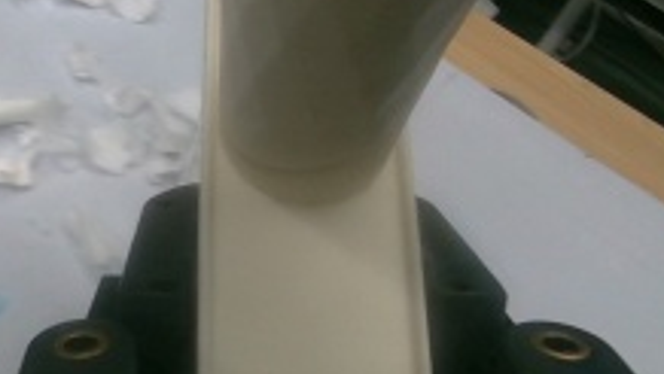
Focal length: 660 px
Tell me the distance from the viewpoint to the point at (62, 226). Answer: 238 millimetres
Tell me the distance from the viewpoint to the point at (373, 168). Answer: 91 millimetres
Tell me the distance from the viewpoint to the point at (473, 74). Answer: 412 millimetres
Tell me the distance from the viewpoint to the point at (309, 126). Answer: 81 millimetres
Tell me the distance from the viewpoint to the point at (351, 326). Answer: 80 millimetres
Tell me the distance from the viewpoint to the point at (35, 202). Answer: 241 millimetres
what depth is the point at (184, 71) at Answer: 313 millimetres
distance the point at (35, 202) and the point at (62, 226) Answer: 16 millimetres
